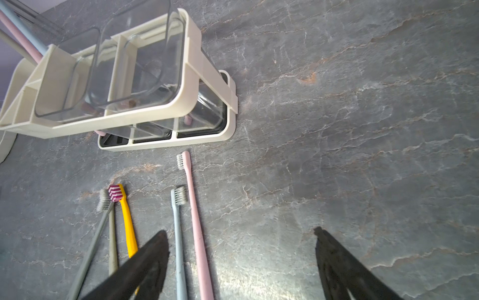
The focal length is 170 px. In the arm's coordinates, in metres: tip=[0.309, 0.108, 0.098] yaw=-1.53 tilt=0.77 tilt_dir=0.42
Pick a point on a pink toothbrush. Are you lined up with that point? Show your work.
Pink toothbrush: pixel (183, 158)
Where the gripper would land, going straight down: (270, 218)
Offset right in the image: about -0.108 m
Offset up in the image: about 0.062 m
Image right, in the arm's axes = (cos(yaw), sin(yaw)) = (cos(-1.53), sin(-1.53)) = (0.041, -0.999)
Image up, in the arm's axes = (-sin(yaw), cos(yaw)) = (0.999, 0.041)
Move = offset right * image right + offset up * image up = -0.108 * (0.041, -0.999) + 0.062 * (0.999, 0.041) = (0.058, 0.110) m
Goal = tip + move = (0.309, 0.108) + (0.058, 0.110) = (0.367, 0.218) m
Length of the move = sqrt(0.058^2 + 0.110^2) = 0.124 m
Lined up (within 0.02 m)? 0.124 >= 0.02, so no
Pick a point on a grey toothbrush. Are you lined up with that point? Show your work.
Grey toothbrush: pixel (178, 193)
Where the gripper would land, going straight down: (270, 218)
Offset right in the image: about -0.114 m
Offset up in the image: about 0.023 m
Image right, in the arm's axes = (cos(yaw), sin(yaw)) = (cos(-1.53), sin(-1.53)) = (0.041, -0.999)
Image up, in the arm's axes = (-sin(yaw), cos(yaw)) = (0.999, 0.041)
Move = offset right * image right + offset up * image up = -0.114 * (0.041, -0.999) + 0.023 * (0.999, 0.041) = (0.018, 0.115) m
Goal = tip + move = (0.309, 0.108) + (0.018, 0.115) = (0.327, 0.223) m
Length of the move = sqrt(0.018^2 + 0.115^2) = 0.116 m
Lined up (within 0.02 m)? 0.116 >= 0.02, so no
